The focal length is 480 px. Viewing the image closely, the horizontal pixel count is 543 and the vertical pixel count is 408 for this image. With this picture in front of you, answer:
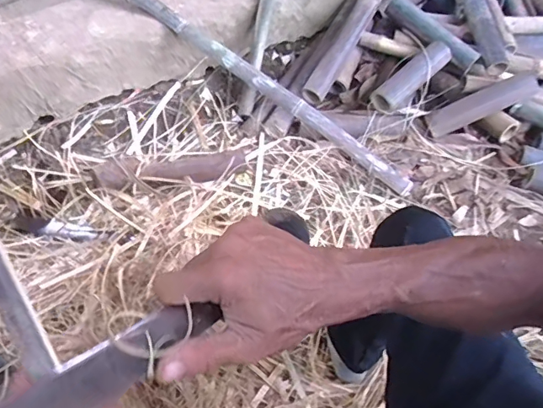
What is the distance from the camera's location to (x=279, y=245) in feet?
1.165

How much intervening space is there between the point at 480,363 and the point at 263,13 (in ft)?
4.066

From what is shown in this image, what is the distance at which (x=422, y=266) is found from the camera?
0.380 metres

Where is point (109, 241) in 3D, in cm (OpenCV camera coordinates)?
(-39.2, 9.0, 115.7)

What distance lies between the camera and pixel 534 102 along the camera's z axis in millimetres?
1447

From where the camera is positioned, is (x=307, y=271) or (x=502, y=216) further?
(x=502, y=216)

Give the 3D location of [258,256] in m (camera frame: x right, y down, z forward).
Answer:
(-0.009, 0.037, 0.336)

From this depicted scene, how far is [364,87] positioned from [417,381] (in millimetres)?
1078

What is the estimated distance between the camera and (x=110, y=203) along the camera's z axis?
1237mm

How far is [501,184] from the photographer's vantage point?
1361 millimetres

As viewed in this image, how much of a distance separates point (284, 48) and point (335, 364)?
41.76 inches

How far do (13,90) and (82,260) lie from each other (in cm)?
50.3

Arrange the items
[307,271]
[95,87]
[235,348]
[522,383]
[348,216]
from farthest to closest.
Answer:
[95,87]
[348,216]
[522,383]
[307,271]
[235,348]

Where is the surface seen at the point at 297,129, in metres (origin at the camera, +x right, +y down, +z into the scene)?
(0.080, -0.228, 1.452)

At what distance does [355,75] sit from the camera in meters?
1.596

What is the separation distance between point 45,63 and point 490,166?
1282 mm

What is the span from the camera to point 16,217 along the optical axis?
124.4 centimetres

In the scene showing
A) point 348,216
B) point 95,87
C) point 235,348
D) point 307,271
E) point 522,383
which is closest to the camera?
point 235,348

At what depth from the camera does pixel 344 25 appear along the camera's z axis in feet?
5.037

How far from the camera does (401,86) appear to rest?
1.452 meters

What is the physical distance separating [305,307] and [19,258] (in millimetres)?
1015

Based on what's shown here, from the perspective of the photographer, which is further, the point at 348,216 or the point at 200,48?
the point at 200,48

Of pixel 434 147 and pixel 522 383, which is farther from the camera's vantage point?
pixel 434 147
